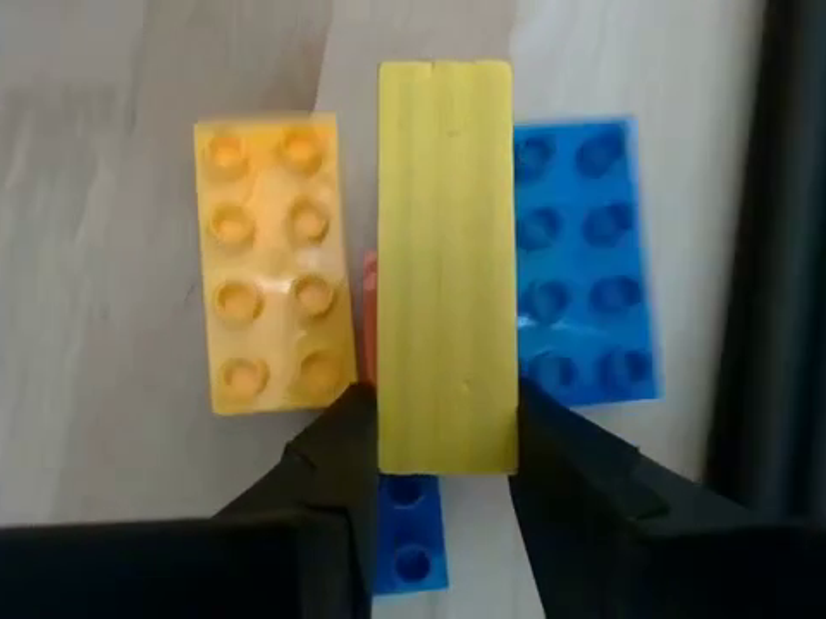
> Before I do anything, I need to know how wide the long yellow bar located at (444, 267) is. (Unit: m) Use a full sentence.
The long yellow bar located at (444, 267) is roughly 0.023 m across.
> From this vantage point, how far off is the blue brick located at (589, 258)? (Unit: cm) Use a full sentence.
The estimated depth of the blue brick located at (589, 258) from the camera is 11.9 cm.
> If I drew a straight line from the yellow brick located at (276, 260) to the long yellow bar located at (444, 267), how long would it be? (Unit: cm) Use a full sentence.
The yellow brick located at (276, 260) and the long yellow bar located at (444, 267) sit about 4.1 cm from each other.
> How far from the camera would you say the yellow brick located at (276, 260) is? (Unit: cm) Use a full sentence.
The camera is separated from the yellow brick located at (276, 260) by 11.8 cm.
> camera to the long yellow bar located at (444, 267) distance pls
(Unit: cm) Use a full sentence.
Seen from the camera, the long yellow bar located at (444, 267) lies at a depth of 9.4 cm.
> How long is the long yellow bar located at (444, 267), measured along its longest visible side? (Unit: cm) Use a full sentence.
At full length, the long yellow bar located at (444, 267) measures close to 7.0 cm.
